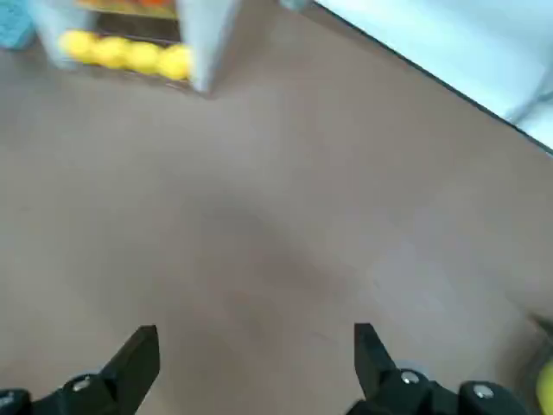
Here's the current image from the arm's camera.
Q1. Tell me whether the point at column 207, row 80 is closer to the camera than the point at column 422, row 215.
A1. No.

